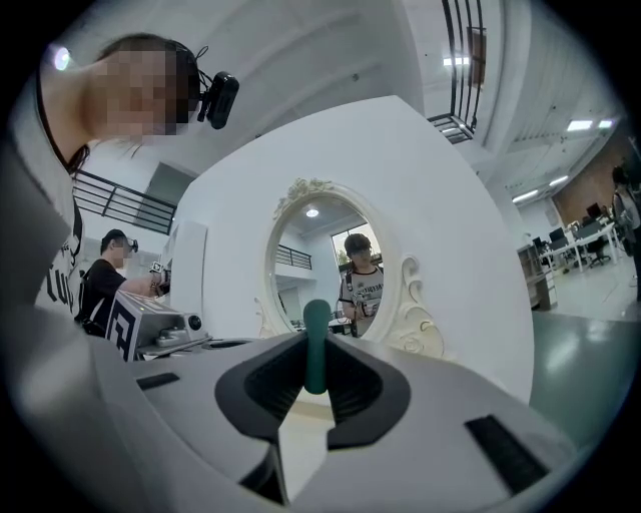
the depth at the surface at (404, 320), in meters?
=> Somewhere near 0.341 meters.
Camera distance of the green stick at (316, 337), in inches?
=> It's 3.9 inches away.
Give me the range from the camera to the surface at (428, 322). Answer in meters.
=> Depth: 0.314 meters.
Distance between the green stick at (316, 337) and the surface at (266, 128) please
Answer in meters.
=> It's about 4.612 meters.
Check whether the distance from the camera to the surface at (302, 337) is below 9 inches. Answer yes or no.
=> yes
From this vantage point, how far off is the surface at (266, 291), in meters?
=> That's 0.570 meters.
